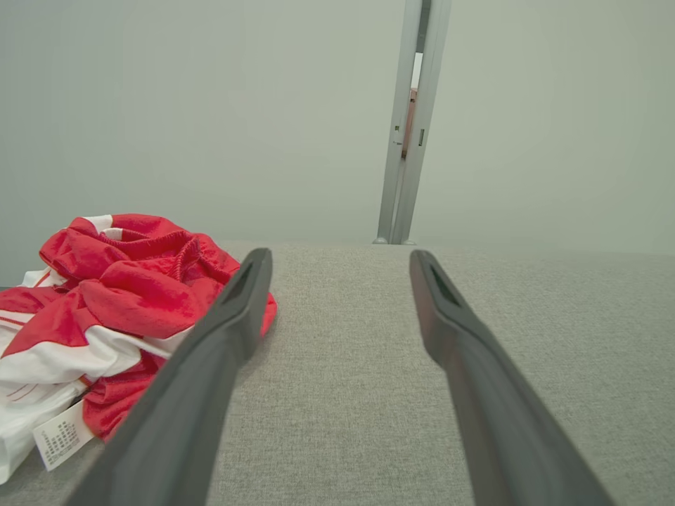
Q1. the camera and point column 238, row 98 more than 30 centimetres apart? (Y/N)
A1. Y

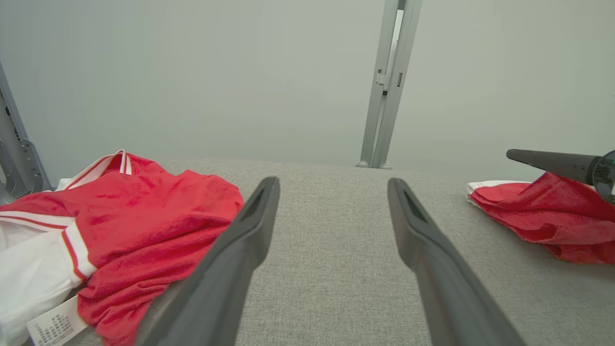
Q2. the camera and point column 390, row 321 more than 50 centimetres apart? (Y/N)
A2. N

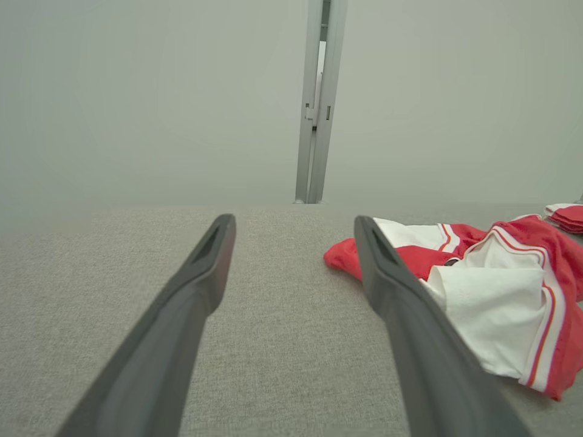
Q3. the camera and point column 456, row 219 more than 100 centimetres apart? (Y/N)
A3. N

